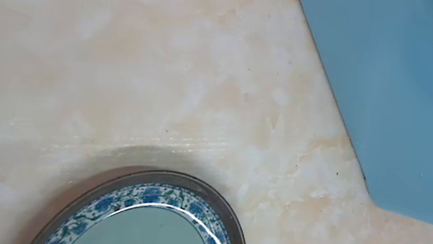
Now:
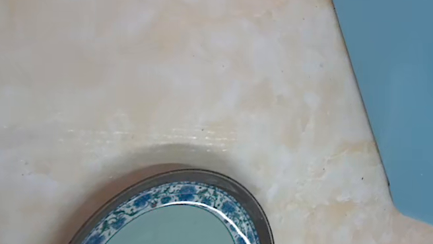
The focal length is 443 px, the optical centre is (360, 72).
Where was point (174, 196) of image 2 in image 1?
[138, 198]
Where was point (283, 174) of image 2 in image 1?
[254, 172]
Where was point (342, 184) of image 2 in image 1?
[316, 180]
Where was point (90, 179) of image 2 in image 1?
[49, 185]
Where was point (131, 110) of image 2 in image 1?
[89, 113]
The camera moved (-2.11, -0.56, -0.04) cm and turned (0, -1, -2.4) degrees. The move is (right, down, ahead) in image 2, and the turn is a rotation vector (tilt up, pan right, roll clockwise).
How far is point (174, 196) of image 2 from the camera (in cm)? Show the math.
Same point in image 1: (138, 198)
Lens distortion: small, but non-square pixels can throw off triangulation
Estimated depth ≈ 30.3 cm
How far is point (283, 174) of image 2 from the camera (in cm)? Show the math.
Same point in image 1: (254, 172)
Lens distortion: small, but non-square pixels can throw off triangulation
Estimated depth ≈ 37.2 cm
